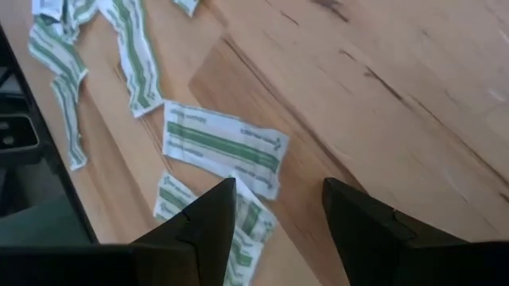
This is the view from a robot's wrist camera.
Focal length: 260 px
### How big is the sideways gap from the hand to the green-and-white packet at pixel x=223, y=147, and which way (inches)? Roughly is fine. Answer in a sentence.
The off-center distance of the green-and-white packet at pixel x=223, y=147 from the gripper centerline is 1 inch left.

